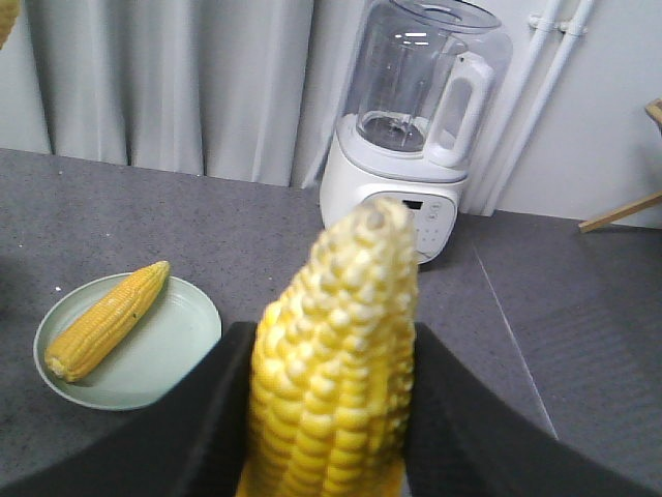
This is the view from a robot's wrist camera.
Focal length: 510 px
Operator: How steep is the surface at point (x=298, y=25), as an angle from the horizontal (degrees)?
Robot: 84
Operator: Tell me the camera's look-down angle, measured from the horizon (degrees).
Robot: 38
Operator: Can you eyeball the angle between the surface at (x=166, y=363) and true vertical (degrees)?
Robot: 85
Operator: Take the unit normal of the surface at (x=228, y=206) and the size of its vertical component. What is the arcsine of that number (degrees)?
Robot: 90
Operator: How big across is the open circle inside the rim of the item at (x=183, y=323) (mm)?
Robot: 181
